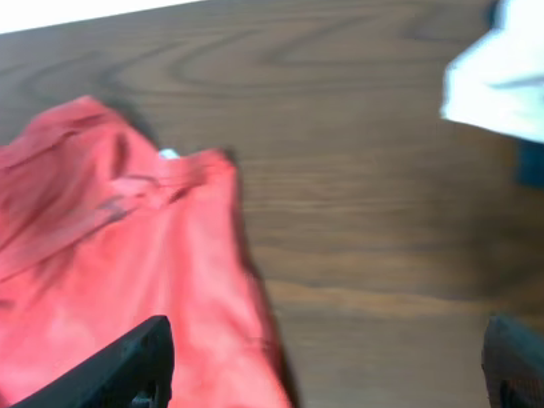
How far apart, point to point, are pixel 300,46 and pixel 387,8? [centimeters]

Around 9.2 centimeters, point to point.

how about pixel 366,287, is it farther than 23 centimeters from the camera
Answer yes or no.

Yes.

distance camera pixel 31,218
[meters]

About 0.440 meters from the camera.

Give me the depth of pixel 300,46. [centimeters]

About 42.1 centimeters.

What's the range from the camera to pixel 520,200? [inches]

Pixel 520,200 sits about 11.0 inches away.

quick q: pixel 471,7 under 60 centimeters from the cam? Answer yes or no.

Yes.

